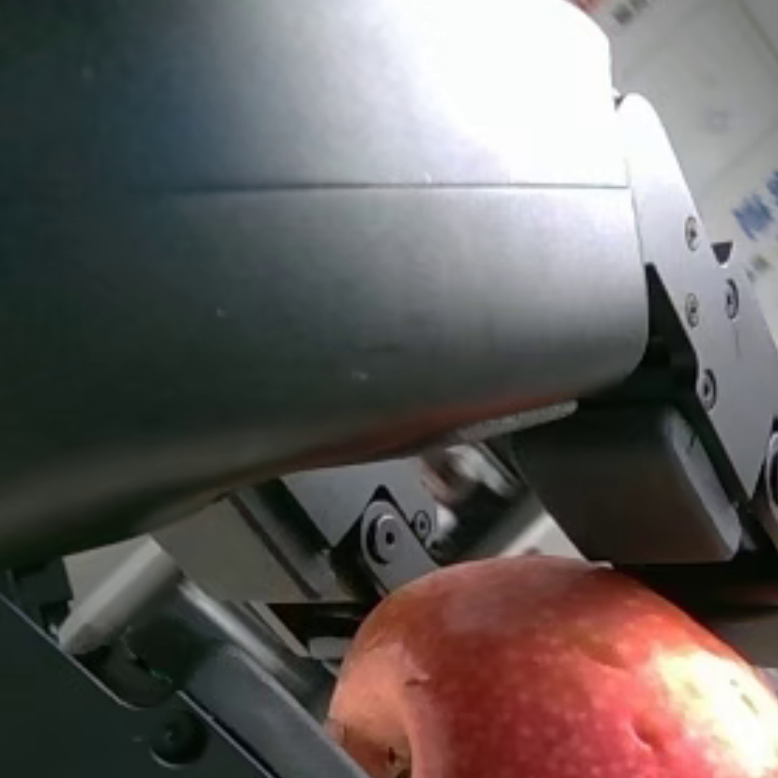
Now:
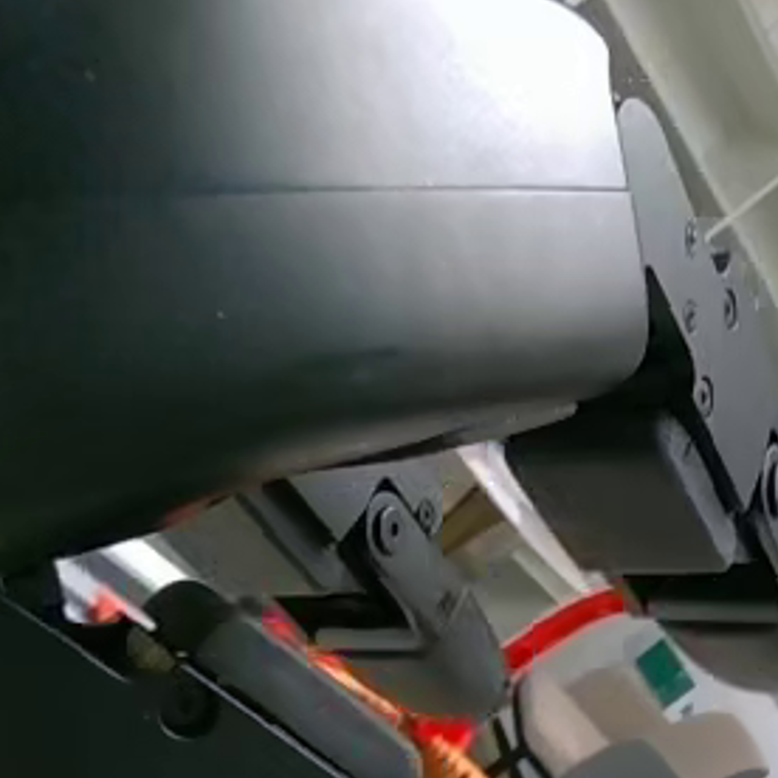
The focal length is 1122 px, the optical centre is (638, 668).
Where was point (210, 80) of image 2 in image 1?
on the gripper
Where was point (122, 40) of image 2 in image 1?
on the gripper
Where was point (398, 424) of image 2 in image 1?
on the gripper
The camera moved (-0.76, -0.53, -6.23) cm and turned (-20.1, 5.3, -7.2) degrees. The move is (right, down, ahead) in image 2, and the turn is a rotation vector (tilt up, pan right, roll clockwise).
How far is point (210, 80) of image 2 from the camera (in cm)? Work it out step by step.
In image 1: it moves with the camera, so can't triangulate
Depth ≈ 6.0 cm
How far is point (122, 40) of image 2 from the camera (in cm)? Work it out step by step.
In image 1: it moves with the camera, so can't triangulate
Depth ≈ 5.7 cm
